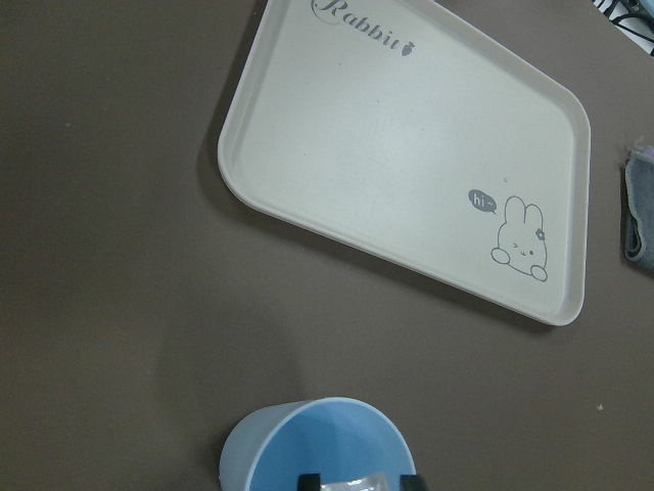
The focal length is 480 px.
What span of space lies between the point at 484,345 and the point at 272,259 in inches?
6.67

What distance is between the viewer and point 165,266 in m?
0.26

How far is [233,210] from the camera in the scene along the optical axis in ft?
0.92

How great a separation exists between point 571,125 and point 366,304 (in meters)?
0.28

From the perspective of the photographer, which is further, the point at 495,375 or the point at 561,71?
the point at 561,71

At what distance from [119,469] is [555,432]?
0.982 feet

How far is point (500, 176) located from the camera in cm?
38.6

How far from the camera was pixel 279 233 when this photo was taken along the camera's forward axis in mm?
292

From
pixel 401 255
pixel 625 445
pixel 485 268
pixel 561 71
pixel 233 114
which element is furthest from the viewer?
pixel 561 71

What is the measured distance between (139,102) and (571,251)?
13.79 inches

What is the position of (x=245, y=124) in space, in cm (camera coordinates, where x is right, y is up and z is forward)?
(-5.1, 7.7, 29.6)

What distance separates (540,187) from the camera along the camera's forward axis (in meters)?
0.40

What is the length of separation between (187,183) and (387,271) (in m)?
0.14

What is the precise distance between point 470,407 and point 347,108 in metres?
0.22

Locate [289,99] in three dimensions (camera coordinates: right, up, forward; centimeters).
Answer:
(-2.5, 9.8, 31.4)

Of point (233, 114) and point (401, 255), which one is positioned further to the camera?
point (401, 255)

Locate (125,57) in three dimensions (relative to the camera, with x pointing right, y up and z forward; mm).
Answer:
(-117, 110, 273)

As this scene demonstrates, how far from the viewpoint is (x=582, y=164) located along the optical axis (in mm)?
430

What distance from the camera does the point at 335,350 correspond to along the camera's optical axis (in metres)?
0.29

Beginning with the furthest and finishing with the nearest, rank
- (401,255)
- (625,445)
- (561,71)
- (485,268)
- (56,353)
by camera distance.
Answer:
1. (561,71)
2. (625,445)
3. (485,268)
4. (401,255)
5. (56,353)

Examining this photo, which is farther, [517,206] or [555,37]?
[555,37]

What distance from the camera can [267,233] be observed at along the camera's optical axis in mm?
288

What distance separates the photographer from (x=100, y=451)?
22.6cm
